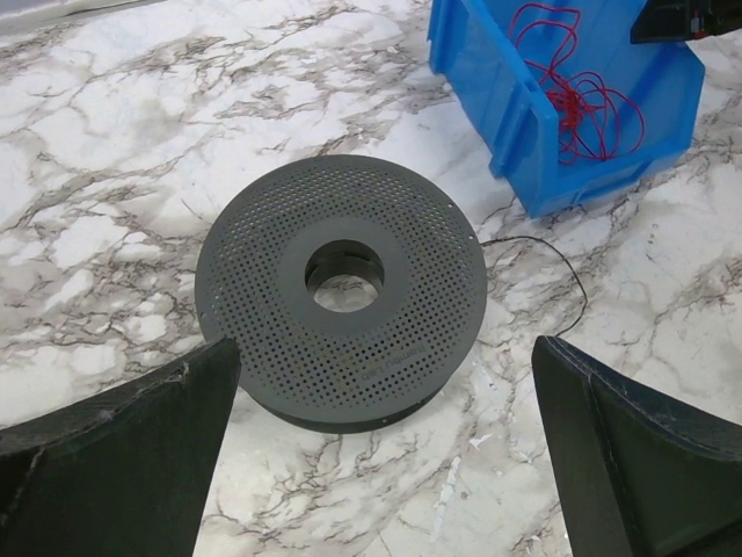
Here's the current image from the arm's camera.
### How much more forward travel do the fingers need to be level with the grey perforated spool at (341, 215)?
19.2 cm

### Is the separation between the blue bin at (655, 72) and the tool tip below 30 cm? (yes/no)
No

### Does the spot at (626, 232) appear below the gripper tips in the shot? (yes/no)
No

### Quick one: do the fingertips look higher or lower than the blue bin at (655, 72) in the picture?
Lower

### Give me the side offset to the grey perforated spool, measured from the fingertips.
Left by 4.3 cm

